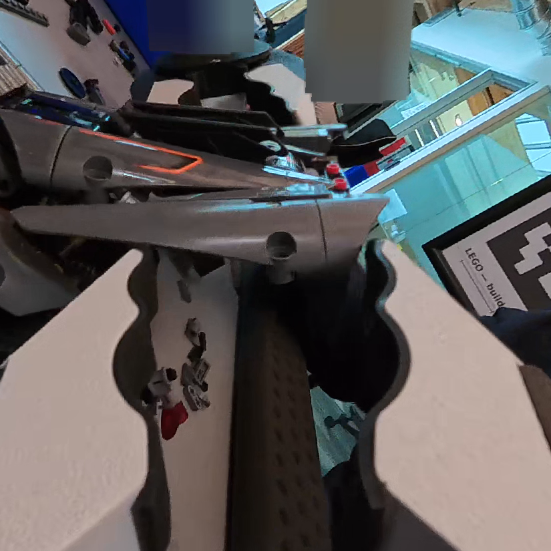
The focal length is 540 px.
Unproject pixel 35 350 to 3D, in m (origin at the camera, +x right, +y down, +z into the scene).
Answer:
(-0.042, 0.013, 0.093)

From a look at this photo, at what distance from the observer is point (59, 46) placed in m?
0.41

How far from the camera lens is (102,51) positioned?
0.50m

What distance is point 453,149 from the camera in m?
4.50

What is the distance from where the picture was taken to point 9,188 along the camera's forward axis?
0.539 feet

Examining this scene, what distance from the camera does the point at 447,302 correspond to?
108mm

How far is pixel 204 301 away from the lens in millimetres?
421

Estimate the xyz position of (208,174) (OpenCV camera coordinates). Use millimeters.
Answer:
(-20, -30, 162)

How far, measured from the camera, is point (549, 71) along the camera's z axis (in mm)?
4489

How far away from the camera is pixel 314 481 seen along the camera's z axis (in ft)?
1.23

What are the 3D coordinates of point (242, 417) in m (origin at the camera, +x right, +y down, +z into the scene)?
(-0.022, 0.095, 0.351)

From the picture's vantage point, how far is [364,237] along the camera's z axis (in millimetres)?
148
